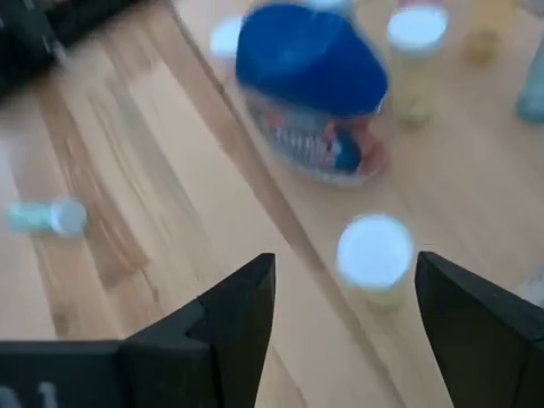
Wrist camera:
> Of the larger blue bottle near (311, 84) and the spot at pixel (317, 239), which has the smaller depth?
larger blue bottle near (311, 84)
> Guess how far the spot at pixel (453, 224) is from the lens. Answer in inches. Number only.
7.1
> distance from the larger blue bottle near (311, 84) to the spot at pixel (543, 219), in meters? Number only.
0.133
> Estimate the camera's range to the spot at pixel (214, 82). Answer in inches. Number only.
13.6
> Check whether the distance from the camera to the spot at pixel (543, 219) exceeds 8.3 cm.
yes
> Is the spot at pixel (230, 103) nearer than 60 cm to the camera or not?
yes
